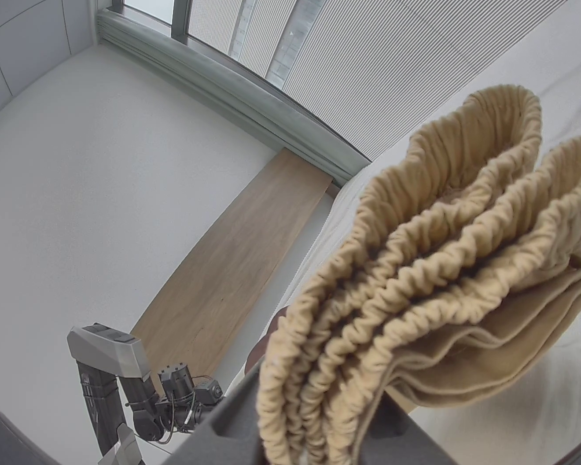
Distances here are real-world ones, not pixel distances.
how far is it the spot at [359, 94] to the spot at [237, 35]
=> 84.5 cm
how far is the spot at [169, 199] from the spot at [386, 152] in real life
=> 115.8 cm
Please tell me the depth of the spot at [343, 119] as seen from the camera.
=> 122.9 cm
